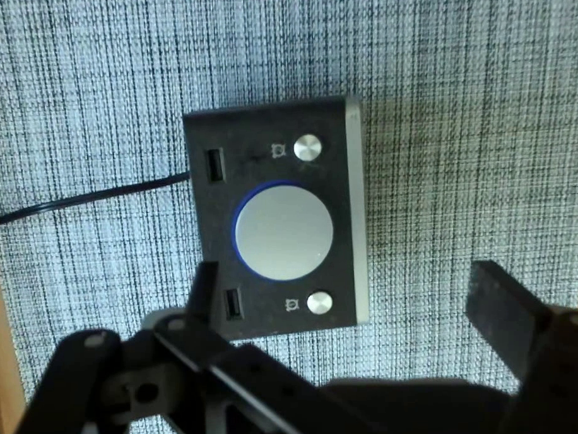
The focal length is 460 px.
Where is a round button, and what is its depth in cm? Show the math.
Position in the image: (283, 228)
Endpoints: (234, 232), (332, 232)
Apparent size = 332 − 234 = 98 px
True size ≈ 3.8 cm
Distance from the camera = focal length × true size / apparent size = 460 × 3.8 / 98 = 17.8 cm
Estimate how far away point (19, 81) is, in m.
0.224
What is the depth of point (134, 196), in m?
0.240
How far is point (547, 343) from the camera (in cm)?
9.8
